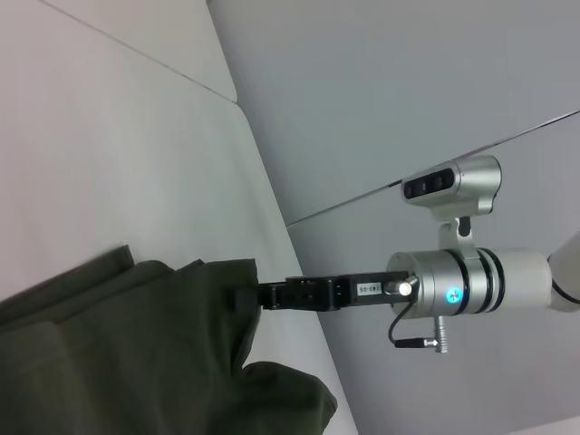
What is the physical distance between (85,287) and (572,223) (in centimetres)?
62.6

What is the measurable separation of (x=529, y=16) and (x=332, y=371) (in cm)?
54.4

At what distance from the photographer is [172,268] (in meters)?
0.48

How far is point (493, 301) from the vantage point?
0.48 m

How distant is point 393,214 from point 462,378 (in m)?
0.25

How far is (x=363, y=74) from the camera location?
80.3 centimetres

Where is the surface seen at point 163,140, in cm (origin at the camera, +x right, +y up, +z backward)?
(-12.2, 8.2, -55.9)

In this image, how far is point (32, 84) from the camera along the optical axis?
1.315 feet

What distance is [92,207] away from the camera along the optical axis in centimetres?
41.2

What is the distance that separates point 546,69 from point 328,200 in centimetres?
33.8

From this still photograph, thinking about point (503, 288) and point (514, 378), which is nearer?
point (503, 288)

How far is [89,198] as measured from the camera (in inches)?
16.22

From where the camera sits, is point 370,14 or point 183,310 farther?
point 370,14

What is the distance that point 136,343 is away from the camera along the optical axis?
1.216ft

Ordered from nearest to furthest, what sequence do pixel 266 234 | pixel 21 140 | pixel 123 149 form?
pixel 21 140, pixel 123 149, pixel 266 234

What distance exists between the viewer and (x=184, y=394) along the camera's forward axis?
1.296 ft

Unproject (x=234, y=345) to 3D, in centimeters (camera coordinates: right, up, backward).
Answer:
(-4.2, -10.5, -46.3)

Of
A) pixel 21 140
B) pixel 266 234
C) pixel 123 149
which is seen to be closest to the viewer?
pixel 21 140

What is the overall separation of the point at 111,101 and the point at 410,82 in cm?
45.0

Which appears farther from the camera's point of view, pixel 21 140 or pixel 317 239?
pixel 317 239

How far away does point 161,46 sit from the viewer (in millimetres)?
641

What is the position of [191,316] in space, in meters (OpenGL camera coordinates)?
(-0.070, -0.073, -0.421)

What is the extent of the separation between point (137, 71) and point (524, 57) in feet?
1.64
